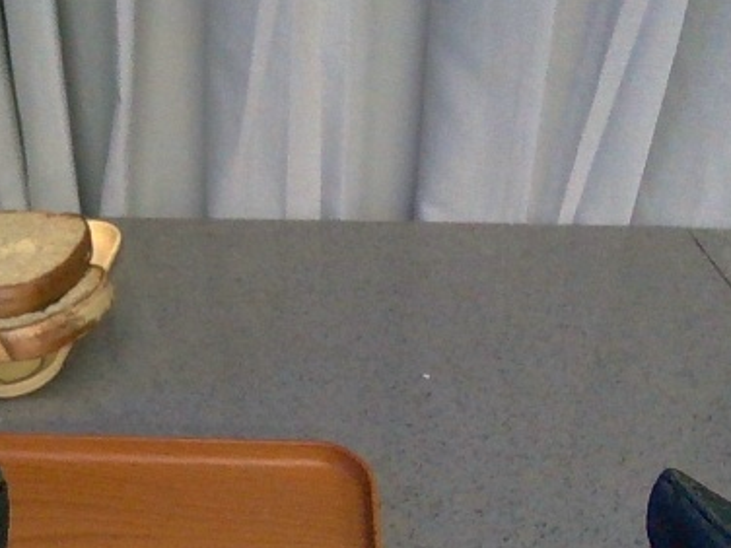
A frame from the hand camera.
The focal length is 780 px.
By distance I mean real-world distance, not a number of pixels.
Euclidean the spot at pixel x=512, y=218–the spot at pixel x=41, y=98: 41.5 centimetres
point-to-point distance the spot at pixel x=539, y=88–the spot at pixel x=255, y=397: 32.8 centimetres
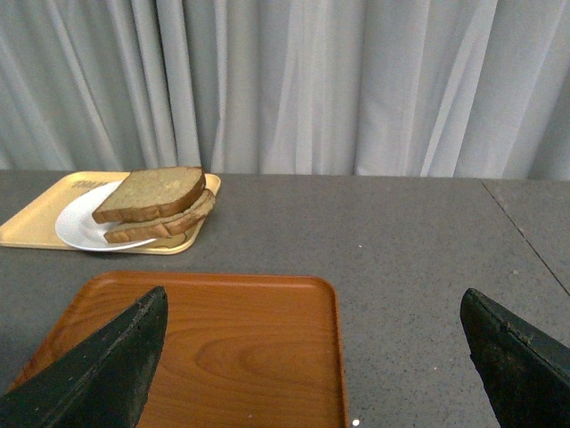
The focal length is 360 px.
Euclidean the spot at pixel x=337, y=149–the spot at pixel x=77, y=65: 48.4 centimetres
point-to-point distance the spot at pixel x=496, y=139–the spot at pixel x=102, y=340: 70.1 centimetres
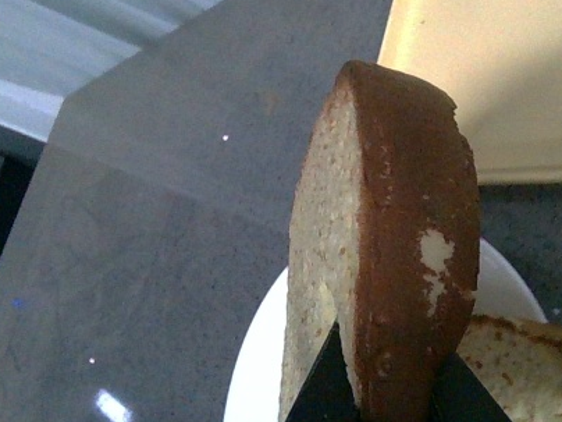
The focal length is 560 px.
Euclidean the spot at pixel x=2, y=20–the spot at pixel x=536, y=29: 76.0 centimetres
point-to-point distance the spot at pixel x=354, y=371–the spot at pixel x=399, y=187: 2.6 centimetres
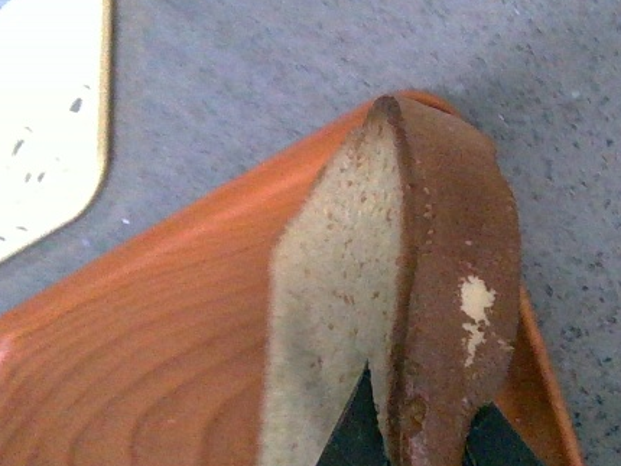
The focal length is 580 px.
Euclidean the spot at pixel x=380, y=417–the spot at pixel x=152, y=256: 23.4 centimetres
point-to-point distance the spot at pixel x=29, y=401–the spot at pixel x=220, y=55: 21.2 centimetres
